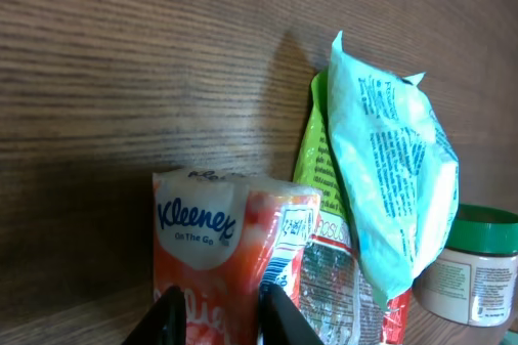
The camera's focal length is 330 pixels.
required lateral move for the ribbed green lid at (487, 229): right
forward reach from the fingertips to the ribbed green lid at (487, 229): 0.129m
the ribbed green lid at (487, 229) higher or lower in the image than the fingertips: higher
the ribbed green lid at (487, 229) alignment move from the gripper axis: right by 0.190m, down by 0.061m
